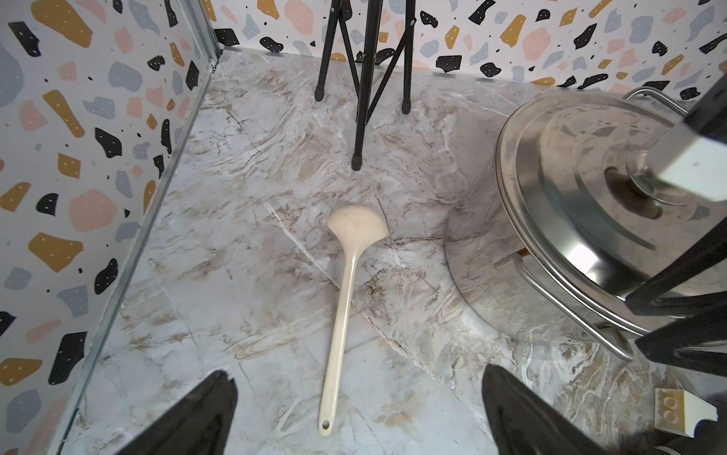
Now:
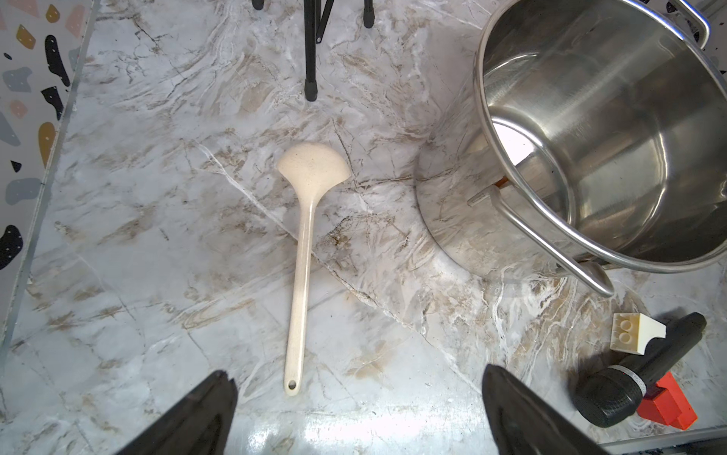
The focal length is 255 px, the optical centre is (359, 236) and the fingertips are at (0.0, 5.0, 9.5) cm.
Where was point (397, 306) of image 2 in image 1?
[427, 357]
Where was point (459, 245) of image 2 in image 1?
[487, 303]
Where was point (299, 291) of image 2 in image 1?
[338, 334]
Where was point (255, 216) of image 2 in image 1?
[303, 263]
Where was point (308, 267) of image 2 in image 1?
[347, 313]
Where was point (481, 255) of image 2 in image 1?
[508, 314]
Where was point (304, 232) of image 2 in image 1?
[346, 281]
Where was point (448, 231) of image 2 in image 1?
[476, 289]
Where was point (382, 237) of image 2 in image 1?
[414, 290]
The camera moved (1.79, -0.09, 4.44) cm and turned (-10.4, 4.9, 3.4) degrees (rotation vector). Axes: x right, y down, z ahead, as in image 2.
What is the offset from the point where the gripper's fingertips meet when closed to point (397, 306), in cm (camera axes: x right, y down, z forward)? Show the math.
Match in image 1: (427, 357)
Lens distortion: small
Corrected for the turn = (427, 357) rotated by (10.4, -4.9, -3.4) degrees = (406, 299)
Parallax in x = 406 - 397 = 9 px, too small to triangulate
Estimated depth ~ 31.4 cm
Right of the camera ~ 4.7 cm
Down from the camera ~ 8.0 cm
Offset = (right, down, depth) - fingertips = (4.7, 8.0, 31.4) - (0.0, 5.0, 9.5) = (4.7, 3.0, 21.9) cm
Between the fingers? no
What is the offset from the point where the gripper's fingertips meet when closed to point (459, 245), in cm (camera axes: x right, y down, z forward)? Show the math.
Match in image 1: (487, 303)
Lens distortion: small
Corrected for the turn = (487, 303) rotated by (10.4, -4.9, -3.4) degrees = (460, 247)
Parallax in y = 247 - 245 = 2 px, too small to triangulate
Estimated depth ~ 29.9 cm
Right of the camera ~ 11.8 cm
Down from the camera ~ 0.9 cm
Offset = (right, down, depth) - fingertips = (11.8, 0.9, 29.9) - (0.0, 5.0, 9.5) = (11.8, -4.1, 20.4) cm
Between the fingers? no
